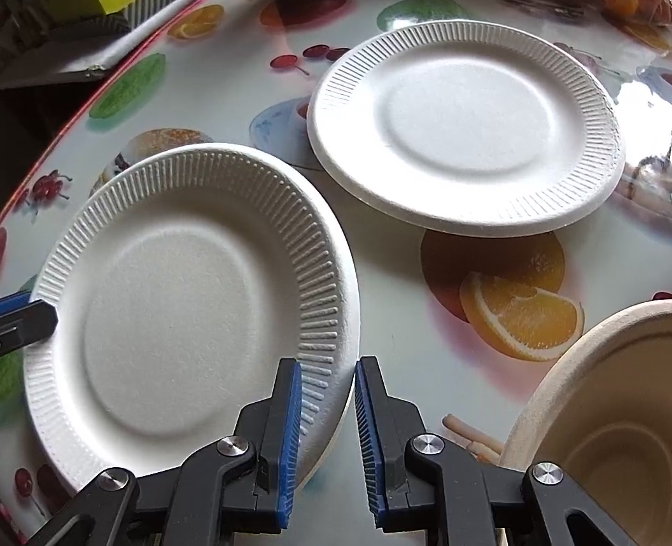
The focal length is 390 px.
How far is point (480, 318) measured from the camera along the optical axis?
148 mm

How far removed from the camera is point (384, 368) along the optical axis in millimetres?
147

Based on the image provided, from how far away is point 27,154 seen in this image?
32.25 inches

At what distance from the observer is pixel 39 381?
146mm

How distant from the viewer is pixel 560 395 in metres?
0.090

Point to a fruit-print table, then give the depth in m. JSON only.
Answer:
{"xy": [502, 396], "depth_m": 0.133}

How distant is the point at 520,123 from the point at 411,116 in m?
0.062

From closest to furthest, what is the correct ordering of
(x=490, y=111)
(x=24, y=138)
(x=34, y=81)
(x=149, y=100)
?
(x=490, y=111) → (x=149, y=100) → (x=34, y=81) → (x=24, y=138)

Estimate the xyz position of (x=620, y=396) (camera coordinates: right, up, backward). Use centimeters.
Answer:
(9.9, -4.3, -10.6)

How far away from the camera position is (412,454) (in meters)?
0.076

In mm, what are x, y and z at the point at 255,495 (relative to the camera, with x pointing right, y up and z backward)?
(-16, -44, -68)

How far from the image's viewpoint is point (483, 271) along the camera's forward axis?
0.515 feet

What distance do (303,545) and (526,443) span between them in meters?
0.090

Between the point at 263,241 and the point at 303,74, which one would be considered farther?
the point at 303,74

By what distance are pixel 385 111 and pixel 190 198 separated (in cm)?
11.6

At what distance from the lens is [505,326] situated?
14.5 centimetres

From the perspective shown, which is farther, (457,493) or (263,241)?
(263,241)

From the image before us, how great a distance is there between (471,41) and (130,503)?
0.282m
